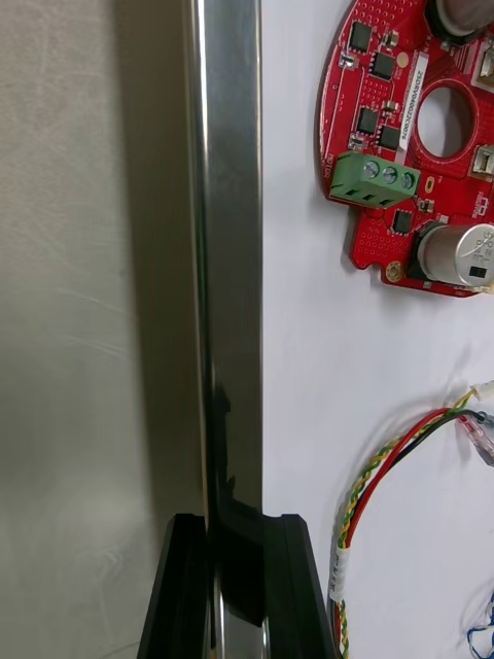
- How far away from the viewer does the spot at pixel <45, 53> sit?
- About 7.7 cm.
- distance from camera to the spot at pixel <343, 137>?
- About 10.8 cm.
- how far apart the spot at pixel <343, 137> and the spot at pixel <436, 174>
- About 3.5 cm.
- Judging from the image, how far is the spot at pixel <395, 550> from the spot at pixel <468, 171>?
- About 14.6 cm.
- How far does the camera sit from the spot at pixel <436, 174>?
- About 12.2 cm.
